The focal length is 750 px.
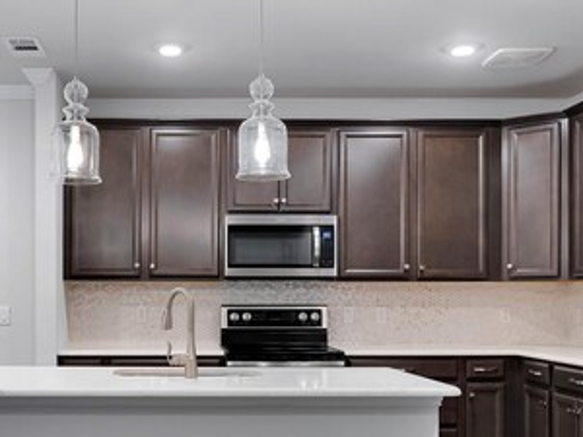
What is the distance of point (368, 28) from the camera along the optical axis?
4067mm

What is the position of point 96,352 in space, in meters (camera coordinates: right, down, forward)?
(-1.23, 0.84, 4.57)

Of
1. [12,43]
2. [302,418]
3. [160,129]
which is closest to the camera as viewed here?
[302,418]

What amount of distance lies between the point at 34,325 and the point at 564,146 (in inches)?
142

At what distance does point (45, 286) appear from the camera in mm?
4456

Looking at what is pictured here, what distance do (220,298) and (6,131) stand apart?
185 centimetres

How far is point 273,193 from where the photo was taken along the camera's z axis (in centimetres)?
508

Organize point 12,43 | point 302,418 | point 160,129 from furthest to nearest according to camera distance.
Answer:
point 160,129 → point 12,43 → point 302,418

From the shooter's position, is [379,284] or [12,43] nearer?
[12,43]

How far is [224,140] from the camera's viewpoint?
16.7 feet

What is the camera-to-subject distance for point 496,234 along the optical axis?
5300 millimetres

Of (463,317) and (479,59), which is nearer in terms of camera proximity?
(479,59)

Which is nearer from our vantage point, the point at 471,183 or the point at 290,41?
the point at 290,41

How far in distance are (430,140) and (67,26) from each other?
2589 millimetres

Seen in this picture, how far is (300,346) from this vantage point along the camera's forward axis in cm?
512

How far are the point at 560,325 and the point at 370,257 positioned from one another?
153 cm

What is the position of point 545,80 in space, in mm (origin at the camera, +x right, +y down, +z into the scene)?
(1598, -867, 5217)

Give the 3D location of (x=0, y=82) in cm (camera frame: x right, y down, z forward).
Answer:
(-188, -88, 475)

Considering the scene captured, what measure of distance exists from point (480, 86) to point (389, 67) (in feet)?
2.75

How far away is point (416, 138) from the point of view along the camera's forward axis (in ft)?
17.4

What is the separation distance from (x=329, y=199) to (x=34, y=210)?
6.46ft

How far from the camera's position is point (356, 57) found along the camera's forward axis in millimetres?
4535

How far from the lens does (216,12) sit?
374cm
